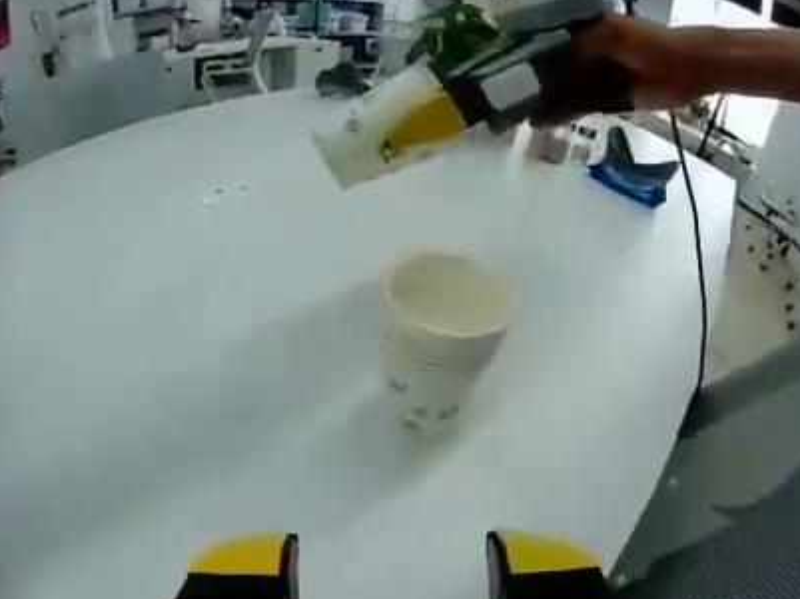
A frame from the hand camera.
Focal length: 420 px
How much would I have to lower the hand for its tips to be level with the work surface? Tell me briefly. The drop is 132 millimetres.
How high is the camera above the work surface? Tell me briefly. It's 255 millimetres up.
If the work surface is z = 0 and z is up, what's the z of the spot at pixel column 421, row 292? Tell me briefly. Its height is 101 millimetres.
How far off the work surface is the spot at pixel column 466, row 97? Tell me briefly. It's 208 millimetres up.
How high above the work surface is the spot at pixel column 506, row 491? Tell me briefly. Its height is 0 millimetres.
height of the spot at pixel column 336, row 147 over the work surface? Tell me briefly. It's 164 millimetres up.
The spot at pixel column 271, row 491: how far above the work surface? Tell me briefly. It's 0 millimetres up.
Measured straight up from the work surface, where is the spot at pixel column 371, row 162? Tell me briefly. It's 157 millimetres up.
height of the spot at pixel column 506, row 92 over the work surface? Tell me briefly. Its height is 216 millimetres.
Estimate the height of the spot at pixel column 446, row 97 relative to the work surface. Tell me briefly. It's 205 millimetres up.
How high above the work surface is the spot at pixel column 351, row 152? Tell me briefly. It's 162 millimetres up.
